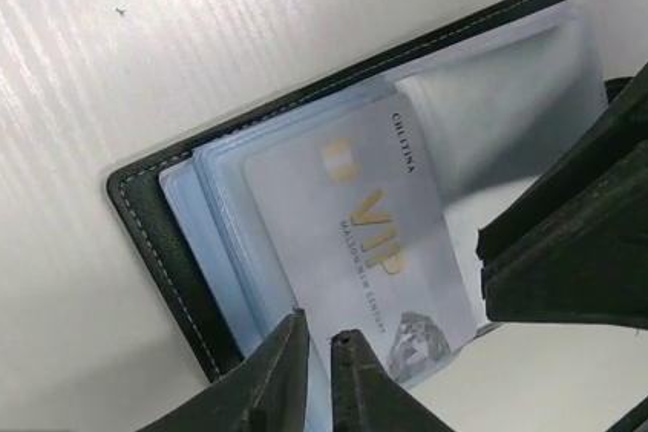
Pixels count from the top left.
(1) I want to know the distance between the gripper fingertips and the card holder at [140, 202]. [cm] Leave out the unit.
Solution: 5.8
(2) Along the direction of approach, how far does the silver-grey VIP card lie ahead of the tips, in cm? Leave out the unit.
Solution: 4.5
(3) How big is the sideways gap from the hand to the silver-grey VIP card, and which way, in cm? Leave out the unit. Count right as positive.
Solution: 0.8
